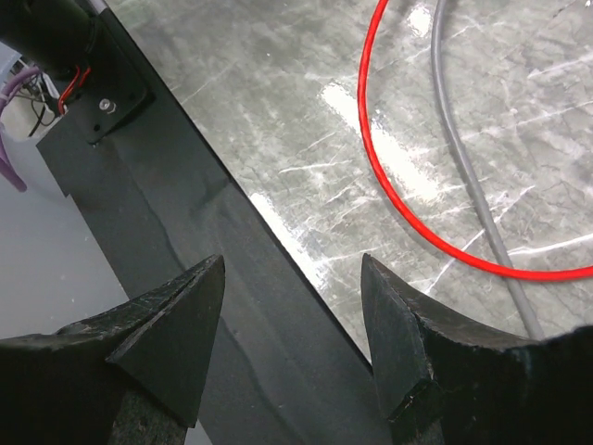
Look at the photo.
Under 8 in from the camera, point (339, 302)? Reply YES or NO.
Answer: NO
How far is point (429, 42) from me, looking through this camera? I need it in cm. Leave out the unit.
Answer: 25.5
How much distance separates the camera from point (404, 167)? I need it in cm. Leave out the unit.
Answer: 24.5
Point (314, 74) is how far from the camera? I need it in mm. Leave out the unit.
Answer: 273
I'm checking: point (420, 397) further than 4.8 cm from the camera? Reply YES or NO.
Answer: YES
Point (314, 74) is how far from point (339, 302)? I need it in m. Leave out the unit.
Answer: 0.168
